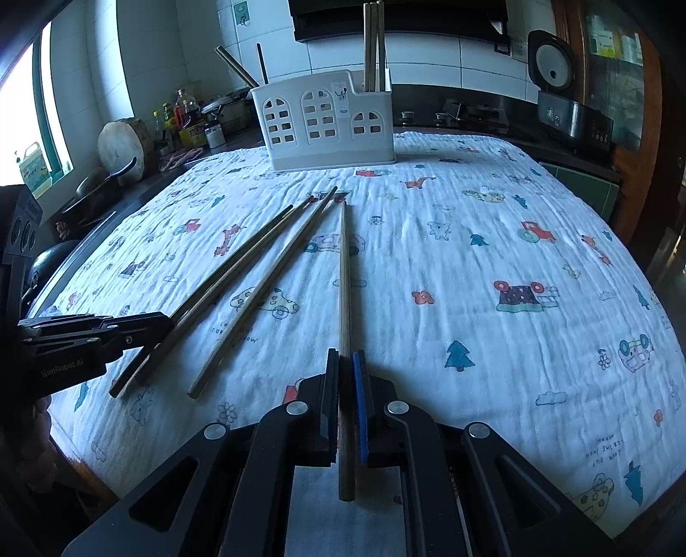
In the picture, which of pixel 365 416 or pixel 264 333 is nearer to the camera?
pixel 365 416

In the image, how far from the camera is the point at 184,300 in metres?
0.18

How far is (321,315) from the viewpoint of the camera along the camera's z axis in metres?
0.16

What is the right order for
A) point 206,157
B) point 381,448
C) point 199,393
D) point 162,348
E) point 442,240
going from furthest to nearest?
1. point 206,157
2. point 442,240
3. point 162,348
4. point 199,393
5. point 381,448

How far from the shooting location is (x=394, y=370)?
0.411 ft

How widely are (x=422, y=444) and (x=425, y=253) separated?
0.15 m

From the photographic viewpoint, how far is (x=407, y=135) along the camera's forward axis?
460 millimetres

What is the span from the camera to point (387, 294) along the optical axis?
0.529 ft

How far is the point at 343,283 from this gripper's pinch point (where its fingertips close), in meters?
0.06

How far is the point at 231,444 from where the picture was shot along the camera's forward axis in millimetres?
64

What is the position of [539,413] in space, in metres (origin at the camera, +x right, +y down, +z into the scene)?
(0.097, 0.060, 0.092)

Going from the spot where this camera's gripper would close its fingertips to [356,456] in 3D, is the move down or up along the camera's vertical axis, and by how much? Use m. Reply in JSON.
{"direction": "down", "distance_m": 0.034}

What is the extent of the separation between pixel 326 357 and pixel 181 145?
1111mm

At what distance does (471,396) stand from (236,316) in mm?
142

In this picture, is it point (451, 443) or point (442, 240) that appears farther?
point (442, 240)

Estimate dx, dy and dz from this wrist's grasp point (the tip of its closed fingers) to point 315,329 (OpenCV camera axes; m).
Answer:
(-0.016, -0.015, 0.020)

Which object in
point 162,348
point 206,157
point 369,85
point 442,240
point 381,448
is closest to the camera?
point 381,448

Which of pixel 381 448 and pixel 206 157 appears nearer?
pixel 381 448

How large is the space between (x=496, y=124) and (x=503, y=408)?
0.96 meters

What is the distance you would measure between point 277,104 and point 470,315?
350mm

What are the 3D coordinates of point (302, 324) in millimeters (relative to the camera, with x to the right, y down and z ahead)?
(-23, 19, 153)

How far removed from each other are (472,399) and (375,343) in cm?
5.9

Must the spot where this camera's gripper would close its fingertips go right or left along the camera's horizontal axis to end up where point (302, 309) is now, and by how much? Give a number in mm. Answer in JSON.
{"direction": "left", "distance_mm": 25}

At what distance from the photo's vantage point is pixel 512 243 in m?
0.18

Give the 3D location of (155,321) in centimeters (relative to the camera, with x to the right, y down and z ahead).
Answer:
(-12.6, 2.0, 14.5)

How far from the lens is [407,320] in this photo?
0.477 feet

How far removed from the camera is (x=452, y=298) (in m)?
0.15
